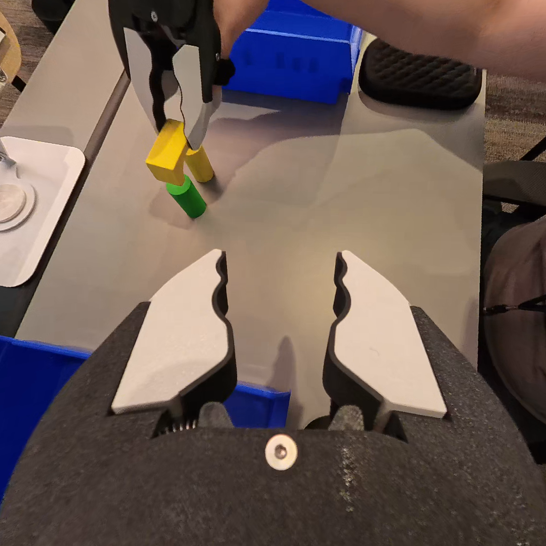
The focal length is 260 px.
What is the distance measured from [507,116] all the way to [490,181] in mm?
1129

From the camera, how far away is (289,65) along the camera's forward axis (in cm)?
36.2

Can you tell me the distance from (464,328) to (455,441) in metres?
0.332

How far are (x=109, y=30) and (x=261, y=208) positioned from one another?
0.463 m

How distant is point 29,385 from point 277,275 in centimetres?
30.3

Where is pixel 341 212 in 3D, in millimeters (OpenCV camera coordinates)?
(99, -86, 367)

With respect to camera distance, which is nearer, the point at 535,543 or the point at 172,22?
the point at 535,543

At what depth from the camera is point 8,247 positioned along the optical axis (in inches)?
15.27

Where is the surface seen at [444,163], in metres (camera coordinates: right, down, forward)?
(0.255, -0.162, 0.372)

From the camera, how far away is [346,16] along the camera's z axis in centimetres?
27.4

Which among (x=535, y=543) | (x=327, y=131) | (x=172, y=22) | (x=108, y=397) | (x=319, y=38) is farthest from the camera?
(x=327, y=131)

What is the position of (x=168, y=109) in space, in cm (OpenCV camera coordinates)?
(-16.8, -26.8, 43.5)

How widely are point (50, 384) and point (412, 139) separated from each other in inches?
23.15

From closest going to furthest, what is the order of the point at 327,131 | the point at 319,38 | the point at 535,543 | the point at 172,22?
the point at 535,543 → the point at 172,22 → the point at 319,38 → the point at 327,131

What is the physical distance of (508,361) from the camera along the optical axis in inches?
14.79

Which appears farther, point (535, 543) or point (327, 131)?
point (327, 131)

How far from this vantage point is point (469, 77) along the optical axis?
0.382m

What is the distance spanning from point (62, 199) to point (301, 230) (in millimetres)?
355

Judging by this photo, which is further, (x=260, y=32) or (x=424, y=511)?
(x=260, y=32)

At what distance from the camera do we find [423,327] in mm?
81

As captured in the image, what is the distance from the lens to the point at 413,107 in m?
0.398

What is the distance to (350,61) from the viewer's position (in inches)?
13.07

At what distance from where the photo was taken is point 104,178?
0.409 metres
